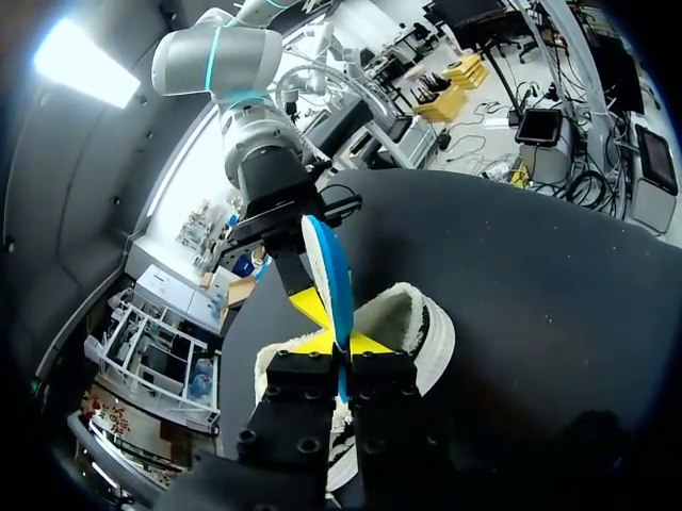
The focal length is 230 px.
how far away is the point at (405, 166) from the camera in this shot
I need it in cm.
146.3 centimetres.
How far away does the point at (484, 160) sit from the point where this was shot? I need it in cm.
118.6 centimetres.
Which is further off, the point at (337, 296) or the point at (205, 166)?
The point at (205, 166).
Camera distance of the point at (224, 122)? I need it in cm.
23.4 centimetres.
